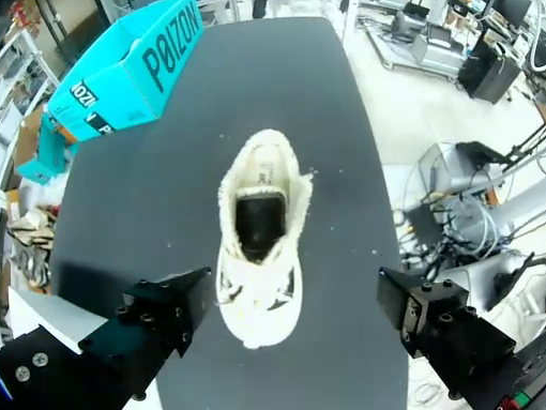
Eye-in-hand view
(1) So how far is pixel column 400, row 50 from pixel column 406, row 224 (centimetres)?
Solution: About 156.2 cm
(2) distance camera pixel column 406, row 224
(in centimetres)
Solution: About 88.1 cm
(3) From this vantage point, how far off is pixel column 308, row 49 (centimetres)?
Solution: About 43.2 cm
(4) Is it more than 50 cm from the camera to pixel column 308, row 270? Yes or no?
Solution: No
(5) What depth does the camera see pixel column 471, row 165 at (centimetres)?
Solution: About 72.0 cm
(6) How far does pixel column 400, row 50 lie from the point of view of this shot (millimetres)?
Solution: About 1369 mm
